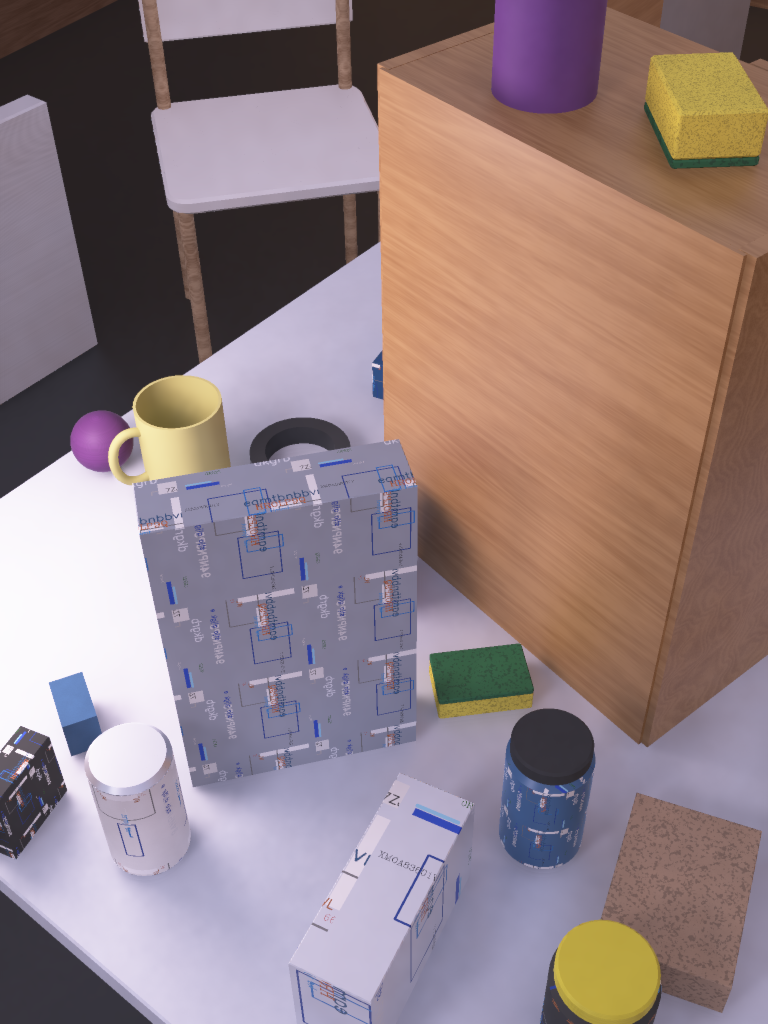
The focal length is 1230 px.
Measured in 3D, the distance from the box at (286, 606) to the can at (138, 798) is 17.8 cm.
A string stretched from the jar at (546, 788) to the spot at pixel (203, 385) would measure 59.5 cm.
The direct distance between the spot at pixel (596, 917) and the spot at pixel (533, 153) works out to 57.5 cm.
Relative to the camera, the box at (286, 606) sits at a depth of 92.0 cm.
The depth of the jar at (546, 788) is 90.6 cm.
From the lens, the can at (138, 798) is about 90.7 cm away.
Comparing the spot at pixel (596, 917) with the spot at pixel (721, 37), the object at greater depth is the spot at pixel (721, 37).
